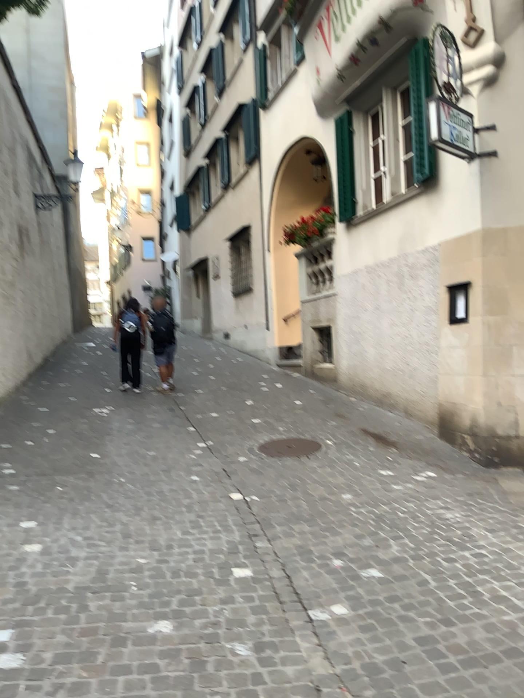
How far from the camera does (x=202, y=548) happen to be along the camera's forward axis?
11.8ft

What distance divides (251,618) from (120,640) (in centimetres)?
61

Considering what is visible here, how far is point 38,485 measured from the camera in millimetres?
4844

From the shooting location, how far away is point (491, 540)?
11.8ft

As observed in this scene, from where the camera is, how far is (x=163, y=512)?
4.23 metres

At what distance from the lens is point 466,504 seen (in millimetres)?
4305

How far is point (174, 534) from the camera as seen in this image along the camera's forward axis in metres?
3.81

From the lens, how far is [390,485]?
4.82 m

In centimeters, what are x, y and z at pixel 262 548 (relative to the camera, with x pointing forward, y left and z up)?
(362, -1, -129)

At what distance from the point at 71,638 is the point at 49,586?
0.55 metres

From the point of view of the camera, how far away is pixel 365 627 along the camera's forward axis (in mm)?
2660

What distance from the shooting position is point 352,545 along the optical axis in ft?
11.9

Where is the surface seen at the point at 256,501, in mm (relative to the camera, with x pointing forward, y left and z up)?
(4516, 34, -1251)

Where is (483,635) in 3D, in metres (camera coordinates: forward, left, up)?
(2.53, -0.97, -1.28)

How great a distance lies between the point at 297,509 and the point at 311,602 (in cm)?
141
